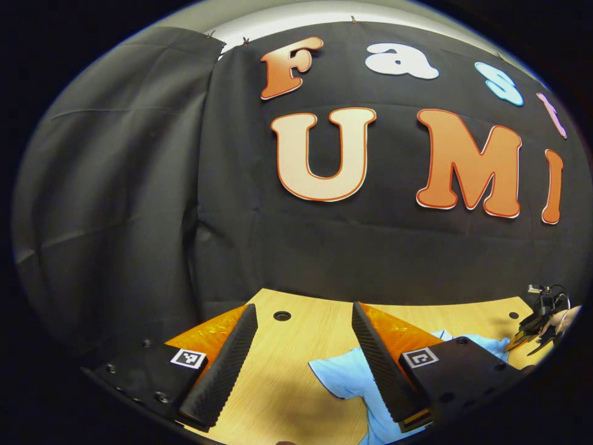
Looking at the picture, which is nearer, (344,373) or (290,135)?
(344,373)

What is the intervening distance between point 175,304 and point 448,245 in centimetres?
88.4

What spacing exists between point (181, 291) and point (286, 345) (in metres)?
0.397

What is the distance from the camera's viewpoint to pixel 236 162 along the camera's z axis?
2.086ft

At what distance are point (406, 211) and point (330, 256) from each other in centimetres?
27.4

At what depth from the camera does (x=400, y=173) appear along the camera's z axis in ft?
1.482

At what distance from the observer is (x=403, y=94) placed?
0.376 meters

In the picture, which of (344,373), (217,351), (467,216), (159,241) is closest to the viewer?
(217,351)

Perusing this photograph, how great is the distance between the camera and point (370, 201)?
0.510 m

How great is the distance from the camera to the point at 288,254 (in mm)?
643

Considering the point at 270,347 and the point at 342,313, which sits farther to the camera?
the point at 342,313

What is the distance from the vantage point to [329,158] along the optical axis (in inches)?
21.01

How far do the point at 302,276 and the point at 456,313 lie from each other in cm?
56.2

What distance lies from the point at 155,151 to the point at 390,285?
35.33 inches

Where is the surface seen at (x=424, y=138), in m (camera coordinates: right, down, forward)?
(0.329, -0.254, 0.392)

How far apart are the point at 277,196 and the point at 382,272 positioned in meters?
0.425

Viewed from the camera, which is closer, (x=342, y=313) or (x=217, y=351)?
(x=217, y=351)

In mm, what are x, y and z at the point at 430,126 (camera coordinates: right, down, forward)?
(341, -287, 366)

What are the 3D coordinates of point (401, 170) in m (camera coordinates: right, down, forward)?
(0.274, -0.156, 0.449)

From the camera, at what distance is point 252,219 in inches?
26.84

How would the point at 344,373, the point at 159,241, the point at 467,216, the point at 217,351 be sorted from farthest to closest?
the point at 159,241, the point at 467,216, the point at 344,373, the point at 217,351

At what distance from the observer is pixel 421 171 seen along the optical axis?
422 millimetres

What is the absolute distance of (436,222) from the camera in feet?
1.427
